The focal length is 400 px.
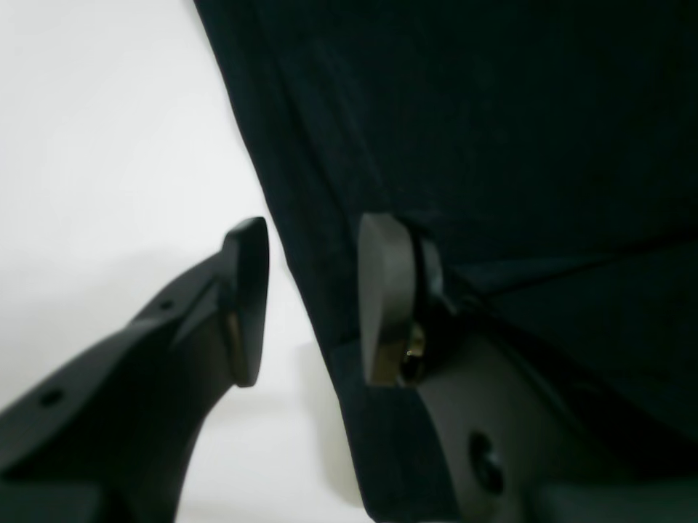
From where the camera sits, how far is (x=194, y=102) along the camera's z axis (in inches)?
7.16

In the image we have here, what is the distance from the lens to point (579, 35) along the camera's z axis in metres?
0.150

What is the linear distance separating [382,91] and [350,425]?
0.150 metres

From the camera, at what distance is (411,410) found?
176mm

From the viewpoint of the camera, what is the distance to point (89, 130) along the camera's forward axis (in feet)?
0.660

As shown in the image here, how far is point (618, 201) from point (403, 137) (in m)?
0.092

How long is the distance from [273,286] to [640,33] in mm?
176

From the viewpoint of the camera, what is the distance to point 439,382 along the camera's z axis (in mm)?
88

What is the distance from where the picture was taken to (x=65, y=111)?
0.665 ft

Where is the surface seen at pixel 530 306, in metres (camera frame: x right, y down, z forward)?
(0.074, 0.018, 0.166)

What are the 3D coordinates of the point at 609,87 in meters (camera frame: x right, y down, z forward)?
(0.099, -0.066, 0.156)

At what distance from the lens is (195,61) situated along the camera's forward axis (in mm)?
177

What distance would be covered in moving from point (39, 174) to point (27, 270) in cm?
6.4

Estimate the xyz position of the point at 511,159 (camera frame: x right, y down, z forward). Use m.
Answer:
(0.067, -0.042, 0.168)

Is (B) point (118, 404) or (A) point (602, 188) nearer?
(B) point (118, 404)

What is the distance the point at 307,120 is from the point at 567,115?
10.5 centimetres

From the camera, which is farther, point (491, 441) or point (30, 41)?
point (30, 41)

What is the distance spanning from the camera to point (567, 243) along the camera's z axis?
168mm

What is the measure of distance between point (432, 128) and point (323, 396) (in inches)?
5.28

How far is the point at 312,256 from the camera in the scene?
0.603 feet
